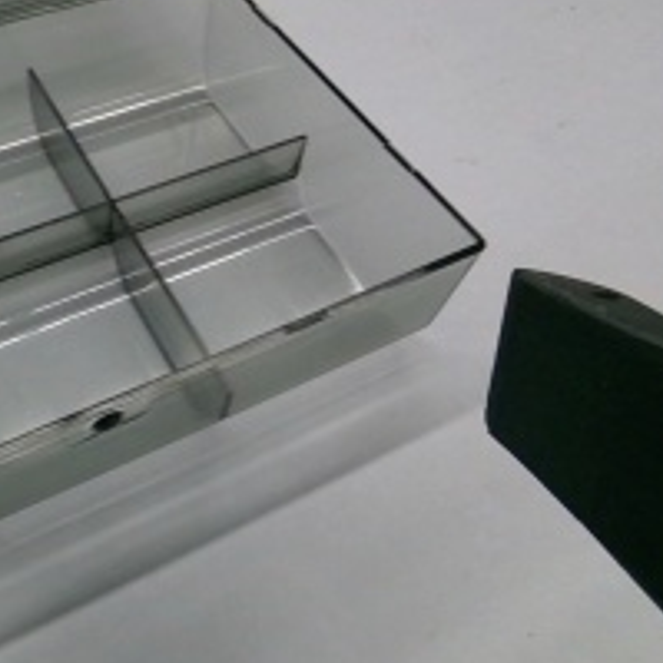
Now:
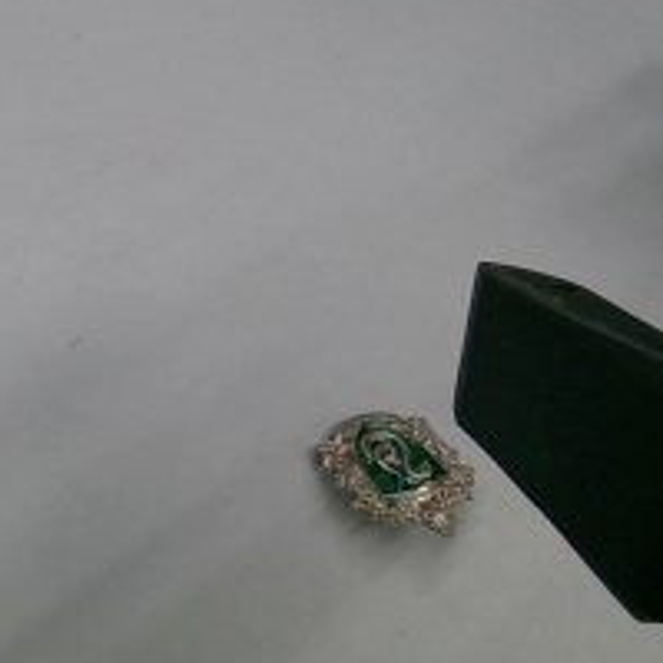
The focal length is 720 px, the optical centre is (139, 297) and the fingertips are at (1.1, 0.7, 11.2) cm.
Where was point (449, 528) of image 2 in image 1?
out of view
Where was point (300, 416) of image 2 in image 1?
out of view
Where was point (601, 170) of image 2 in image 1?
out of view
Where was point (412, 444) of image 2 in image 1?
out of view
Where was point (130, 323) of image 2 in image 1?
[607, 115]
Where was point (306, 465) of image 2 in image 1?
out of view
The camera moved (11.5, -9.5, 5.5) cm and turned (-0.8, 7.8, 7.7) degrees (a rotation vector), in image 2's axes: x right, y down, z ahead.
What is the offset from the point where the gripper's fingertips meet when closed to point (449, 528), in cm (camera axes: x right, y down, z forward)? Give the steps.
Same point in image 1: out of view, so can't triangulate
Depth ≈ 17.1 cm
Right of the camera = (x − centre x) × depth ÷ focal length = (449 − 139) × 17.1 ÷ 720 = 7.4 cm
Down from the camera = (y − centre y) × depth ÷ focal length = (528 − 297) × 17.1 ÷ 720 = 5.5 cm
From the fingertips = (right, down, depth) − fingertips = (7.4, 5.5, 17.1) − (1.1, 0.7, 11.2) = (6.3, 4.8, 5.9) cm
Between the fingers? no
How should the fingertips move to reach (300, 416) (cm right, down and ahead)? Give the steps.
Same point in image 1: out of view, so can't triangulate
Depth ≈ 19.2 cm
Right of the camera = (x − centre x) × depth ÷ focal length = (300 − 139) × 19.2 ÷ 720 = 4.3 cm
Down from the camera = (y − centre y) × depth ÷ focal length = (416 − 297) × 19.2 ÷ 720 = 3.2 cm
From the fingertips = (right, down, depth) − fingertips = (4.3, 3.2, 19.2) − (1.1, 0.7, 11.2) = (3.2, 2.5, 8.0) cm
Between the fingers? no
